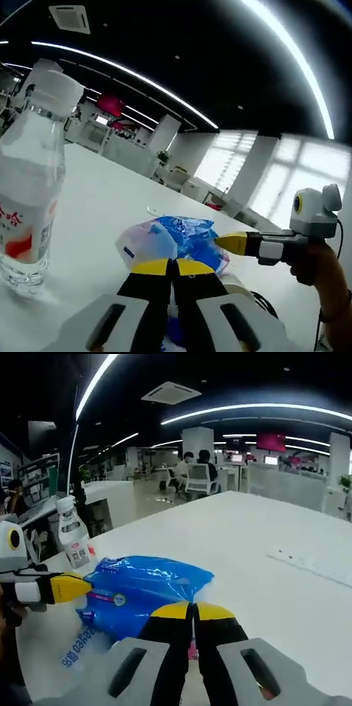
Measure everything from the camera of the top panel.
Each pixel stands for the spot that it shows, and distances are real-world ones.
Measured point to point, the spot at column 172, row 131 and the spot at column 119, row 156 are 5.05 m apart.
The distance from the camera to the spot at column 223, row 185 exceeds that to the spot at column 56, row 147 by 3.61 m.
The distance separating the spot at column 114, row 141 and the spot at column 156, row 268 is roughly 1.22 m.
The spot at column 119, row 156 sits 1.20 m from the camera.
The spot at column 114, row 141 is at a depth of 1.16 m.
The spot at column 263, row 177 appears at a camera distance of 2.69 m.
